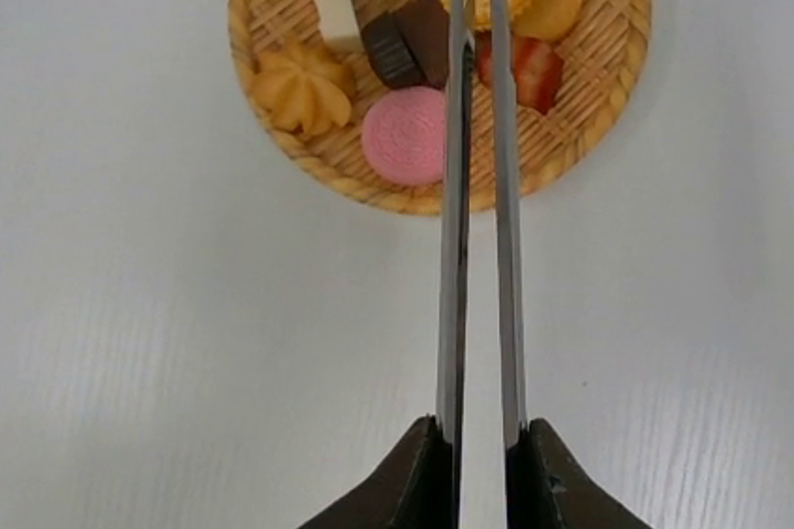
| breadth of the pink cookie at pixel column 406, row 124 (m) | 0.033 |
| the food at pixel column 550, row 14 to the pink cookie at pixel column 406, row 124 straight line (m) | 0.076 |
| the food at pixel column 550, row 14 depth from viewpoint (m) | 0.304 |
